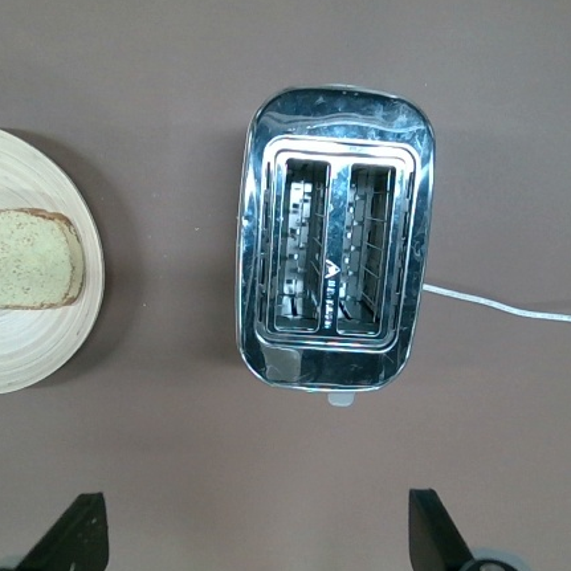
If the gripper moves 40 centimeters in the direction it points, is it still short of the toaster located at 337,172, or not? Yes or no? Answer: No
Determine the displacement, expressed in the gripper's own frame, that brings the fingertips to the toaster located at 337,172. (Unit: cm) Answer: 4.9 centimeters to the right, then 14.2 centimeters up, then 26.0 centimeters forward
